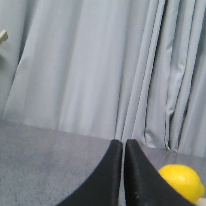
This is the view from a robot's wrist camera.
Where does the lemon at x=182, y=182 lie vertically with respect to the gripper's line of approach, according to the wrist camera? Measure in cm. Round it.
20 cm down
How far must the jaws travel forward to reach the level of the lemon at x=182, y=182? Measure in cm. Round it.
19 cm
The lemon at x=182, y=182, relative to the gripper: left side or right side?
Right
